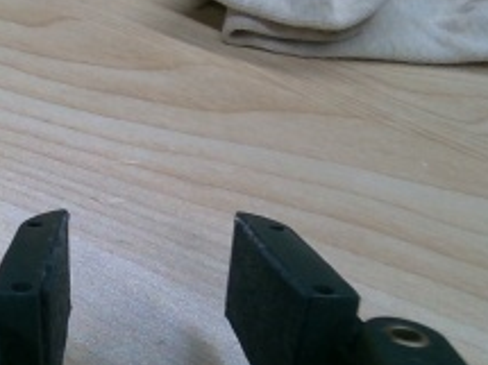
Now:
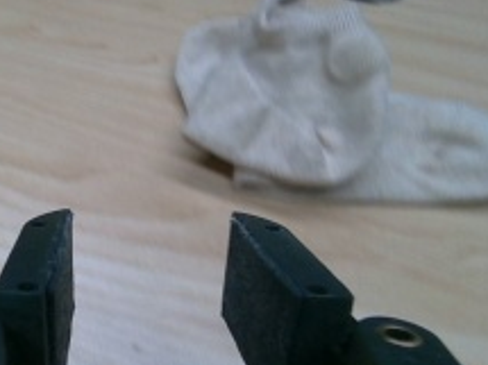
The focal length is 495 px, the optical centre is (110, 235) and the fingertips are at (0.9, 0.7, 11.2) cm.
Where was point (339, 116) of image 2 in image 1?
out of view
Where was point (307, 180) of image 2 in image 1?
[309, 23]
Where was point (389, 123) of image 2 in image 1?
out of view
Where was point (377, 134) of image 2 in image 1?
out of view
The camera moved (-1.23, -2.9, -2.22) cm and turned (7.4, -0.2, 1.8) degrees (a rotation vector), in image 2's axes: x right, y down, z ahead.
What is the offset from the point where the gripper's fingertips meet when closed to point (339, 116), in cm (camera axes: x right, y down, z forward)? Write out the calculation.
In image 1: out of view, so can't triangulate
Depth ≈ 19.9 cm
Right of the camera = (x − centre x) × depth ÷ focal length = (339 − 110) × 19.9 ÷ 495 = 9.2 cm
Down from the camera = (y − centre y) × depth ÷ focal length = (116 − 235) × 19.9 ÷ 495 = -4.8 cm
From the fingertips = (right, down, depth) − fingertips = (9.2, -4.8, 19.9) − (0.9, 0.7, 11.2) = (8.3, -5.5, 8.7) cm
Between the fingers? no
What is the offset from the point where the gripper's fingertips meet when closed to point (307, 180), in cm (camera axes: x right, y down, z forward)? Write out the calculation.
In image 1: (309, 23)
Lens distortion: small
With the camera's turn undone = (309, 23) rotated by (-7.4, 0.2, -1.8) degrees = (296, 89)
Disparity in y = 89 − 180 = -91 px
Pixels from centre = 89 − 235 = -146 px
Depth = (focal length × move down − pixels from centre × move ahead) ÷ disparity = (495 × (-2.9) − (-146) × (-2.22)) ÷ (-91) = (-1435.5 − 324.12) ÷ (-91) = -1759.62 ÷ (-91) = 19.3 cm
Right of the camera = (x − centre x) × depth ÷ focal length = (307 − 110) × 19.3 ÷ 495 = 7.7 cm
Down from the camera = (y − centre y) × depth ÷ focal length = (180 − 235) × 19.3 ÷ 495 = -2.1 cm
From the fingertips = (right, down, depth) − fingertips = (7.7, -2.1, 19.3) − (0.9, 0.7, 11.2) = (6.8, -2.8, 8.1) cm
Between the fingers? no
